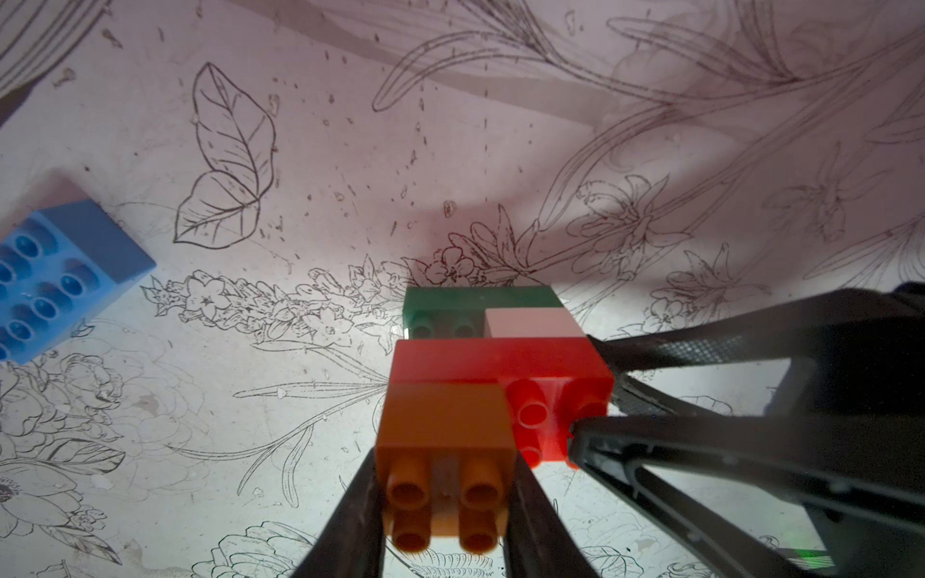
The side-to-side move that centers the gripper on the blue brick at pixel (x=72, y=261) is 0.130m left.
Measured in the wrist cam image, the small orange-brown studded plastic brick at pixel (x=444, y=444)'s vertical distance from the end effector's aim line is 0.026m up.
The forward offset of the blue brick at pixel (x=72, y=261) from the gripper's fingertips along the approach axis is 0.041m.
From the look of it, the small orange-brown studded plastic brick at pixel (x=444, y=444) is 0.072m from the camera.
Aiming the end effector at the blue brick at pixel (x=72, y=261) requires, in the camera image, a move up.
